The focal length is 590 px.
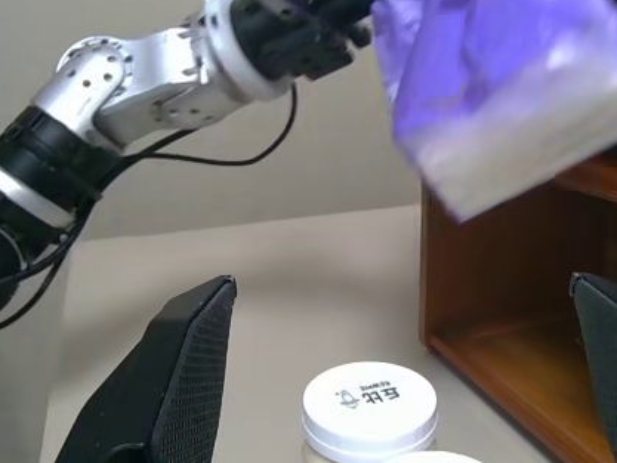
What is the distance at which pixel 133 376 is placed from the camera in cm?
7.8

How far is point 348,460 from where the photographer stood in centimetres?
23.2

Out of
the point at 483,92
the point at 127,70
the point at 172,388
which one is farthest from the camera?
the point at 127,70

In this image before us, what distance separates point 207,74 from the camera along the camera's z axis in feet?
1.10

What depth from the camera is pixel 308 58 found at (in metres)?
0.31

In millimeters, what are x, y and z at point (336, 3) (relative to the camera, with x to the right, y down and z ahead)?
(14, -112, 293)

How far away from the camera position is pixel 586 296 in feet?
0.33

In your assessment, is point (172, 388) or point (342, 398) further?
point (342, 398)

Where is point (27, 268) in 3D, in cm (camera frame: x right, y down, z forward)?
(-17.1, 2.3, 36.8)

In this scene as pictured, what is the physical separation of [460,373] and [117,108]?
29.1 cm

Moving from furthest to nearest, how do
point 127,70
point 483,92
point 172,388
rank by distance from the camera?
point 127,70 > point 483,92 > point 172,388

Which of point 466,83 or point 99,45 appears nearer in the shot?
point 466,83

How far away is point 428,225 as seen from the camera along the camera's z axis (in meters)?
0.41

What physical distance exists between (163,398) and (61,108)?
0.32m

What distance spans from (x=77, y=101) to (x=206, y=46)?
8.4 cm

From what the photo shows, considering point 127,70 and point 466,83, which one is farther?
point 127,70

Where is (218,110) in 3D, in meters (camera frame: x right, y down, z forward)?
(-0.053, -0.072, 0.355)

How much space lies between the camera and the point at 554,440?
1.047ft

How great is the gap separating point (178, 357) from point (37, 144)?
0.31m

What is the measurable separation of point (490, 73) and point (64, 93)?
24.9 centimetres

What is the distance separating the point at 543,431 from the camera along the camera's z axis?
32.7cm

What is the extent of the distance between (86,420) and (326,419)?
0.18m

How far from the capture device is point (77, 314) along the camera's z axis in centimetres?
53.0
